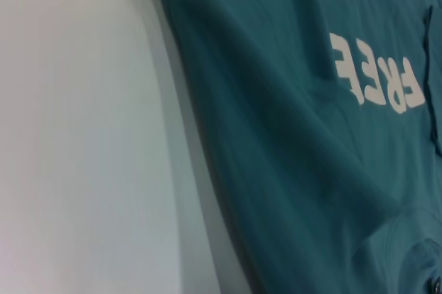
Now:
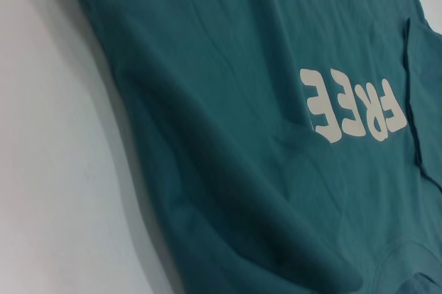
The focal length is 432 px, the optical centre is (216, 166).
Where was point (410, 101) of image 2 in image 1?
[428, 82]
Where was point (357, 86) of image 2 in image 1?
[379, 58]
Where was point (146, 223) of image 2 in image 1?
[188, 144]
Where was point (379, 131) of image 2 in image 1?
[398, 103]
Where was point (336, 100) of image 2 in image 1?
[360, 67]
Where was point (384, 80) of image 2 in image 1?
[404, 58]
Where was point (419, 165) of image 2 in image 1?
[435, 142]
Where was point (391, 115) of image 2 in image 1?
[410, 91]
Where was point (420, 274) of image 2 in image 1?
[431, 240]
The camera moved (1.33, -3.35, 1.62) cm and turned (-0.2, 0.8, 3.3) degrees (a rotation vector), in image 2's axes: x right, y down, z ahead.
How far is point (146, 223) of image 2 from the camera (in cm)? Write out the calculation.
In image 1: (188, 144)
Lens distortion: small
Without the rotation = (188, 144) rotated by (0.2, -0.8, -3.3) degrees = (181, 144)
Shift in y = 144 − 223 = -79 px
Pixels from centre = 144 − 166 = -22 px
Depth = (focal length × move down − pixels from centre × move ahead) ÷ shift = (432 × (-3.35) − (-22) × 1.62) ÷ (-79) = (-1447.2 − (-35.64)) ÷ (-79) = -1411.56 ÷ (-79) = 17.9 cm
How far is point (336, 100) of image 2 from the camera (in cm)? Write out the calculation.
In image 1: (360, 67)
Lens distortion: small
Without the rotation = (360, 67) rotated by (0.2, -0.8, -3.3) degrees = (348, 58)
Shift in y = 58 − 100 = -42 px
Pixels from centre = 58 − 166 = -108 px
Depth = (focal length × move down − pixels from centre × move ahead) ÷ shift = (432 × (-3.35) − (-108) × 1.62) ÷ (-42) = (-1447.2 − (-174.96)) ÷ (-42) = -1272.24 ÷ (-42) = 30.3 cm
